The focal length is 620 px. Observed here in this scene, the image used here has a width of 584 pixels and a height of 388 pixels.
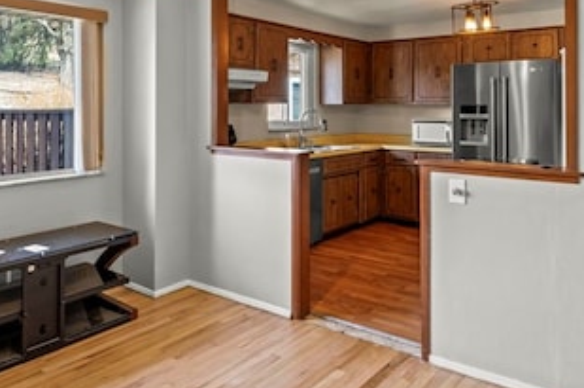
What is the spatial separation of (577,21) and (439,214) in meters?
1.16

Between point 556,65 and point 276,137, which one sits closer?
point 556,65

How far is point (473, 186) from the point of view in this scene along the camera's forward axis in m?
3.27

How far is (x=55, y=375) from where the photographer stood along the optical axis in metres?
3.25

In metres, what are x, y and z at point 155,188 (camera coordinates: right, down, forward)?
(-0.97, -0.05, 4.34)

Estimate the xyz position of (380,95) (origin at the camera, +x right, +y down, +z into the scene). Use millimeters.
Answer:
(1040, -1183, 7354)

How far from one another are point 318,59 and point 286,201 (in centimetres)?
322

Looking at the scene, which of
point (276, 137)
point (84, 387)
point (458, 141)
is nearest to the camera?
point (84, 387)

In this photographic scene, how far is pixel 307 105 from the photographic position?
6.84 metres

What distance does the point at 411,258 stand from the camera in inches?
219

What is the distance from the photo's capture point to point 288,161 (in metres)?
4.02

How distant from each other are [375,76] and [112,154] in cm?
390

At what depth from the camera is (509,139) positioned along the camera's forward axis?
3.94 metres

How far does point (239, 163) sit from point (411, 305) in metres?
1.50

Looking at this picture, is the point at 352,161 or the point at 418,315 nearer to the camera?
the point at 418,315

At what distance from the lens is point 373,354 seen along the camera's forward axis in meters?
3.61

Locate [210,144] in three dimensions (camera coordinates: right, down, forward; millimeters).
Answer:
(-594, -362, 4424)

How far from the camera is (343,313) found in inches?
166

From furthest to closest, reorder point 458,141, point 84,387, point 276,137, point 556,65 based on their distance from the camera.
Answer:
point 276,137 → point 458,141 → point 556,65 → point 84,387

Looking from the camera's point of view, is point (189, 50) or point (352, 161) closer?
point (189, 50)

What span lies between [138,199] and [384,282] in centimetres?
196

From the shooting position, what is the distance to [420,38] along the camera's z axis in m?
6.97

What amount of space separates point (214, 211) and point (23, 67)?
1.66 m
